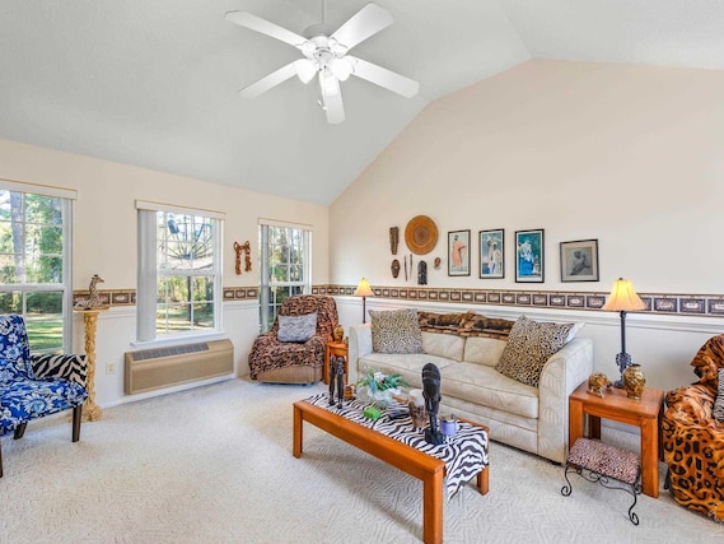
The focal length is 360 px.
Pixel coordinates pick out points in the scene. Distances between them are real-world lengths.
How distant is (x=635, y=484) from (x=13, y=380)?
4.31 meters

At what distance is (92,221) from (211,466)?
2.68 m

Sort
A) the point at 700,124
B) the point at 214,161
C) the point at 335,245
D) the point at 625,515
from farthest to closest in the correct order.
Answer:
the point at 335,245, the point at 214,161, the point at 700,124, the point at 625,515

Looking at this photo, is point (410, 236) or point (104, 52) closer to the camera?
point (104, 52)

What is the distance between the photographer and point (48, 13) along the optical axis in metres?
2.45

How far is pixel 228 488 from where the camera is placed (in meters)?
2.27

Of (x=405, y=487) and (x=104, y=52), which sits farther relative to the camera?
(x=104, y=52)

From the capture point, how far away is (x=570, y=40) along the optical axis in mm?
2850

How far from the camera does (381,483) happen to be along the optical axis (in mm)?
2300

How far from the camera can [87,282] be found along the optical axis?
11.8ft

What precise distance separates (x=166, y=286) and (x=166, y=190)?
1.09 metres

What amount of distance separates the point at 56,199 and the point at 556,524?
475 cm

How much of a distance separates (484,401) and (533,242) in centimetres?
168

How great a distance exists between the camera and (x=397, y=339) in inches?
151

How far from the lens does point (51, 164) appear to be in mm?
3383

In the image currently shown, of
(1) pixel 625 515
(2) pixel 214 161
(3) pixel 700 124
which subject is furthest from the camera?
(2) pixel 214 161

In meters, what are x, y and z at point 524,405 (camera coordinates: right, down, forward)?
(1.19, 0.97, 2.57)

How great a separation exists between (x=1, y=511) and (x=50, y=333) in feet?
6.11

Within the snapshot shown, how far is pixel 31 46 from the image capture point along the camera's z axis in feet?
8.58

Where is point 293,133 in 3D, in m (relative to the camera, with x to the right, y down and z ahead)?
(-0.79, -1.61, 4.20)

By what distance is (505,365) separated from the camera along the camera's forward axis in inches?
118

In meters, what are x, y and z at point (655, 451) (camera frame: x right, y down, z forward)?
(1.79, 1.09, 2.12)
